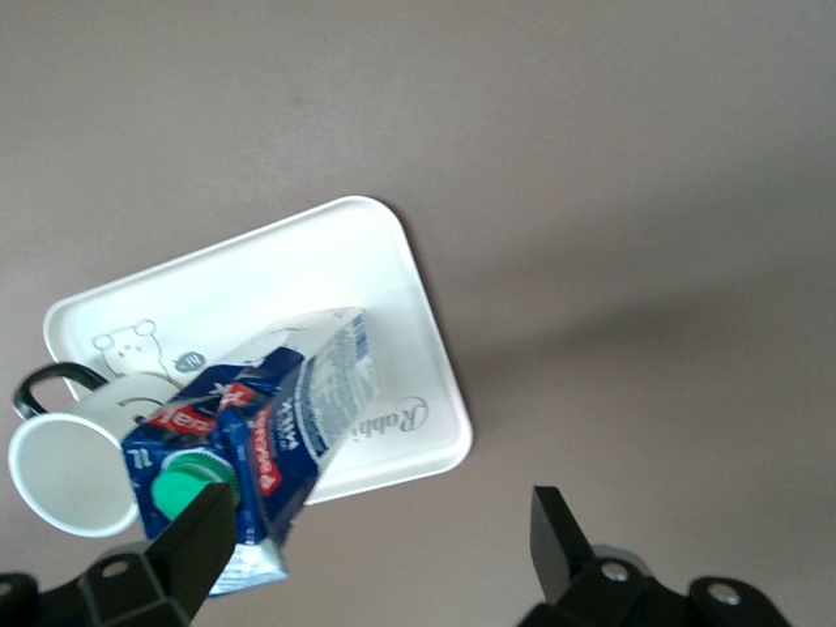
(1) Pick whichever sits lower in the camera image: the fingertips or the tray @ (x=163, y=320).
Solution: the fingertips
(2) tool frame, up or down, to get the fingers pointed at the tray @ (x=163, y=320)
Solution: up
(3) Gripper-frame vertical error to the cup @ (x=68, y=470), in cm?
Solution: 7.9 cm down
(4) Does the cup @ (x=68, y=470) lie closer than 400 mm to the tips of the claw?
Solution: yes
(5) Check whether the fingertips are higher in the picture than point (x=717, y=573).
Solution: yes
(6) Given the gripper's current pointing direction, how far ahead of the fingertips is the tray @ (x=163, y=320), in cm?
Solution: 24.0 cm
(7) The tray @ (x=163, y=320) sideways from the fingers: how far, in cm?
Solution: 19.0 cm to the left
